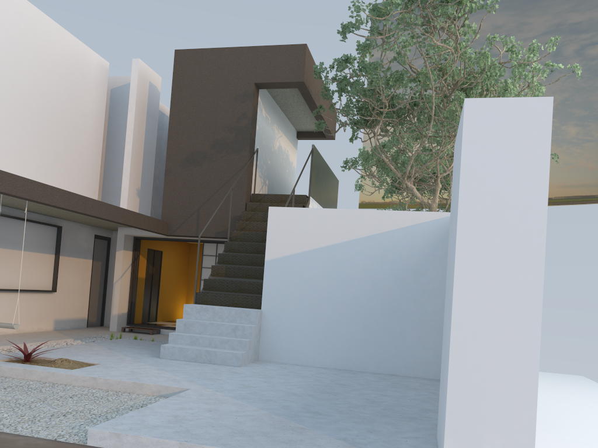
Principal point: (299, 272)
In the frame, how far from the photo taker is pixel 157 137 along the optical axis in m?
13.5

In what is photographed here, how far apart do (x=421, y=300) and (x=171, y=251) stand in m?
7.70

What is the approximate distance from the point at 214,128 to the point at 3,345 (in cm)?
537

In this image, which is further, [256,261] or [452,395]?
[256,261]

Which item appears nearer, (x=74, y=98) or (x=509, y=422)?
(x=509, y=422)

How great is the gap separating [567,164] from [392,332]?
47.9ft

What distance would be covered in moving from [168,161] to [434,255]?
5.90 meters

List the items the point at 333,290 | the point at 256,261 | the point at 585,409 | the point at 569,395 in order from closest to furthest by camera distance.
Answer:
the point at 333,290 < the point at 256,261 < the point at 585,409 < the point at 569,395

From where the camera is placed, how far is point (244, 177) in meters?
9.92

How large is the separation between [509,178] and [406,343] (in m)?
4.28

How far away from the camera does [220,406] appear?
14.5ft

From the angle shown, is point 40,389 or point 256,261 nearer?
point 40,389

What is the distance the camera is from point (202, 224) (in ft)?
33.0

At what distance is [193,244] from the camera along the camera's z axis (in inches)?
546

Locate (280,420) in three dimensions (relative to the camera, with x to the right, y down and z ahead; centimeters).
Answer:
(-15, 118, 410)

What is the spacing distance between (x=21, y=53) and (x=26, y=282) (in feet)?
13.1

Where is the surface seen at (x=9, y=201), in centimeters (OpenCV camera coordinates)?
(-454, -112, 808)

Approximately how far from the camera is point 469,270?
2998mm

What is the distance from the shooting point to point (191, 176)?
10.2 meters

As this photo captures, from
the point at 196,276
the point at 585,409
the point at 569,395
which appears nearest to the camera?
the point at 196,276

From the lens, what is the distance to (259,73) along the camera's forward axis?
9.97 meters

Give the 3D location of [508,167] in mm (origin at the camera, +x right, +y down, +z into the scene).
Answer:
(1210, -607, 2980)

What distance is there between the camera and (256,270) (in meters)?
8.25
